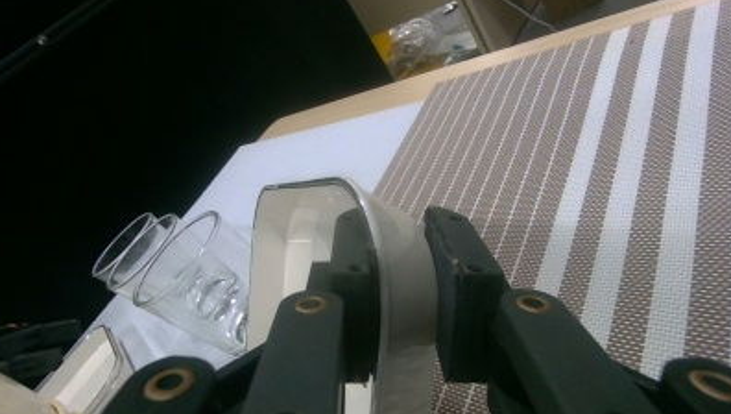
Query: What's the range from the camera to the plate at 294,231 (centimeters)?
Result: Roughly 19.9 centimeters.
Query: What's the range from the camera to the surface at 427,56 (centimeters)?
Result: Roughly 208.1 centimeters.
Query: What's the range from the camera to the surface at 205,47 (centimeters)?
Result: Roughly 127.9 centimeters.
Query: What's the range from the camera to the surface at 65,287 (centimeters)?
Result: Roughly 104.3 centimeters.
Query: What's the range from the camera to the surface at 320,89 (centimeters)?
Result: Roughly 146.1 centimeters.
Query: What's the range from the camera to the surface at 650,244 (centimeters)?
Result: Roughly 16.8 centimeters.
